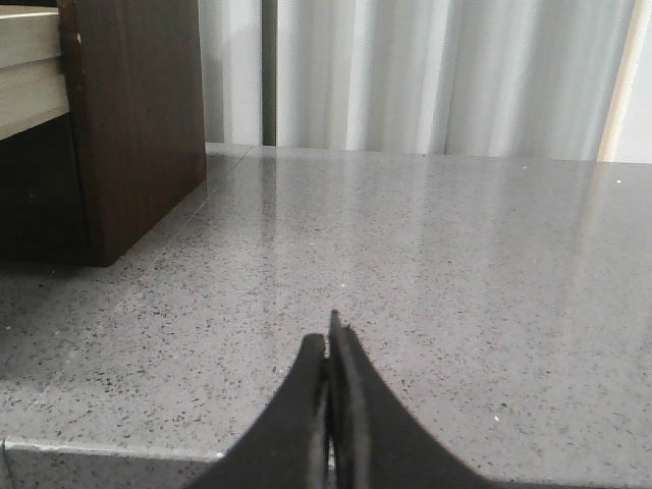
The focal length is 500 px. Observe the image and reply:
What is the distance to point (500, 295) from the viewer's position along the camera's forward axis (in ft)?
1.190

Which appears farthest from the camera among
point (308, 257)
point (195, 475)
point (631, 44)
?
point (631, 44)

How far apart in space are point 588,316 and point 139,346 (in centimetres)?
28.9

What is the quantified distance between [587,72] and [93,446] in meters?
0.778

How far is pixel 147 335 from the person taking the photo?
29.8cm

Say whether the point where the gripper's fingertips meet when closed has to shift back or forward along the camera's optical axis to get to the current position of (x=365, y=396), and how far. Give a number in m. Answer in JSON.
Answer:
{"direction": "back", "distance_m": 0.033}

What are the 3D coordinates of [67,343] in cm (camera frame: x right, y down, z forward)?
(-14.5, 6.3, 28.8)

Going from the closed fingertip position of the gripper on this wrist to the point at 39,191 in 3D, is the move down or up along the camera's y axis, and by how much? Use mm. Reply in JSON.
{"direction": "up", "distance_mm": 61}

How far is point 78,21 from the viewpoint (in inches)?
12.56

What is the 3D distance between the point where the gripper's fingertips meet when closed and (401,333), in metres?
0.203

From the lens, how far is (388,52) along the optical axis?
2.414ft

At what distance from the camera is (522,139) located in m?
0.783

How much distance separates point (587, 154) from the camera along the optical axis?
0.782 m

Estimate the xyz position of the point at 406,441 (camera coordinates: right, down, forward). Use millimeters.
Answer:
(12, 29, 71)

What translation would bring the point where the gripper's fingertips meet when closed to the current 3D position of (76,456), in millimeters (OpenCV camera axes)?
(-110, 65, 103)

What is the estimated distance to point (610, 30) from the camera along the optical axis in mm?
709

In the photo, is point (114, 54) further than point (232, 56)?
No

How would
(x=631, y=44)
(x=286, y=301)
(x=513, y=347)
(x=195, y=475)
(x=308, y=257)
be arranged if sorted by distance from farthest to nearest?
1. (x=631, y=44)
2. (x=308, y=257)
3. (x=286, y=301)
4. (x=513, y=347)
5. (x=195, y=475)

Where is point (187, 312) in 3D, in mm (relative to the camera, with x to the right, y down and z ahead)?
(-87, 51, 324)

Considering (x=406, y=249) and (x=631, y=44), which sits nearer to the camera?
(x=406, y=249)

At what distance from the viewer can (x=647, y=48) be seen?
2.315 feet

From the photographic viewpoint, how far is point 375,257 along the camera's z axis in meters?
0.416

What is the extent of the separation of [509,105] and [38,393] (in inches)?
28.35

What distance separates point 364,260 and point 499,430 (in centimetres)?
19.2

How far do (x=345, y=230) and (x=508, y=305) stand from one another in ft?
0.551

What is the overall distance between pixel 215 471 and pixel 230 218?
1.413ft

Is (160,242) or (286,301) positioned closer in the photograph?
(286,301)
